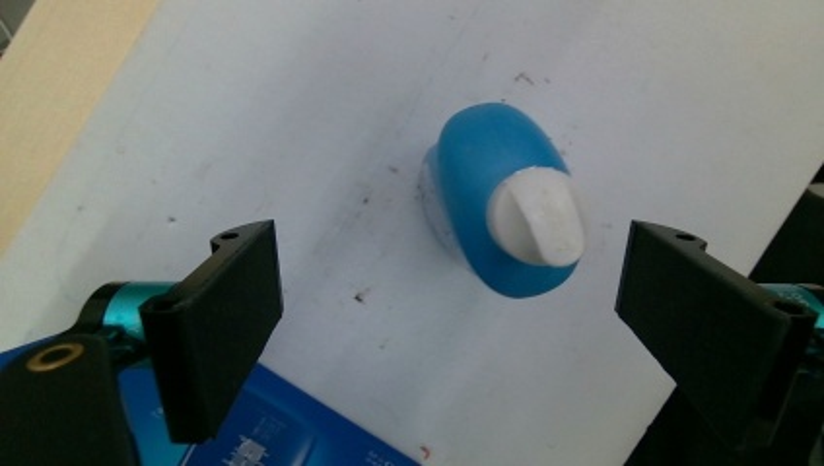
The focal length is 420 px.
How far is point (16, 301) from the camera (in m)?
0.322
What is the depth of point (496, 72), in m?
0.323
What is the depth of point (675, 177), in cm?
33.2
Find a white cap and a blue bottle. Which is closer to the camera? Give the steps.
White cap: at (533, 218), depth ~ 13.2 cm
Blue bottle: at (496, 181), depth ~ 15.3 cm
Comparison: 13.2 < 15.3
Answer: white cap
